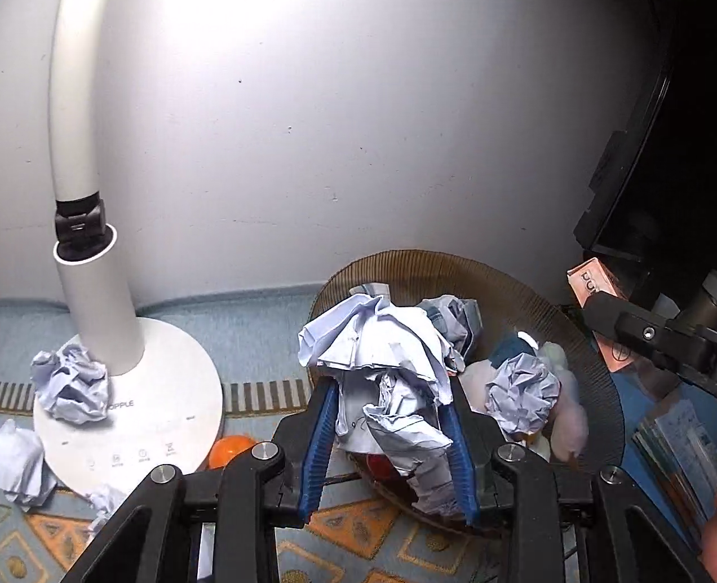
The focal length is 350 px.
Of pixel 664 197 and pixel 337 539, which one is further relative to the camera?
pixel 664 197

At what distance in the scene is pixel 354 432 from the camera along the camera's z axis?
10.7 centimetres

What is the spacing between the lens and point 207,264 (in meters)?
0.258

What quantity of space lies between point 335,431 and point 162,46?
229 millimetres

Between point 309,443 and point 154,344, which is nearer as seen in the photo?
point 309,443

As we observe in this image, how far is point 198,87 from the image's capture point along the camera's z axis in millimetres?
174

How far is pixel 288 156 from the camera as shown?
0.225 metres

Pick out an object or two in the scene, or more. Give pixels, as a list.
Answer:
- ribbed brown glass bowl (593, 392)

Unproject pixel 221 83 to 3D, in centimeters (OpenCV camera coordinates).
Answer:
(-8.9, -13.0, 17.7)

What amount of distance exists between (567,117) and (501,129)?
0.081 metres

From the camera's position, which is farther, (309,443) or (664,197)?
(664,197)

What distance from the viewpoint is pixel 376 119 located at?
224 mm

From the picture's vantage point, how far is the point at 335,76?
196 mm

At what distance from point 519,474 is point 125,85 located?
26.8 cm

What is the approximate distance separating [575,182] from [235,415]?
0.387 metres

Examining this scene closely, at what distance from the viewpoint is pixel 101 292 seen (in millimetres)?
155

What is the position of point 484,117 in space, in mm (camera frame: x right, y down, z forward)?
(99, -141, 240)

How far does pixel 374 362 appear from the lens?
0.105 metres
